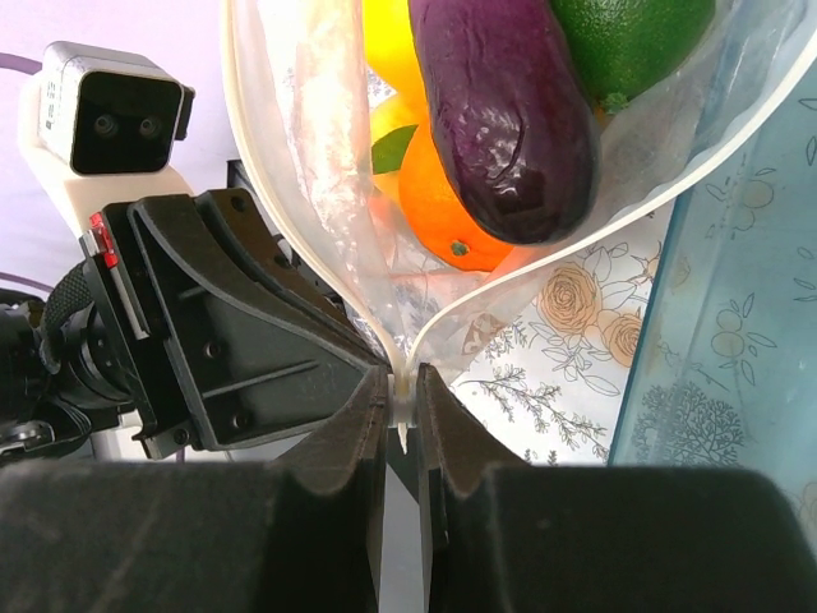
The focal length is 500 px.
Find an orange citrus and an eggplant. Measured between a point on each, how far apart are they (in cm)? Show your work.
Orange citrus: at (435, 213), depth ≈ 19.4 cm
Eggplant: at (515, 128), depth ≈ 13.2 cm
Difference in the image plane ≈ 2.1 cm
Depth difference = 19.4 - 13.2 = 6.2 cm
Total distance = √(difference in the image plane² + depth difference²) = √(2.1² + 6.2²) = 6.5 cm
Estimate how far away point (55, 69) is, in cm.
18.2
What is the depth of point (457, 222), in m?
0.191
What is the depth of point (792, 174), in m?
0.181
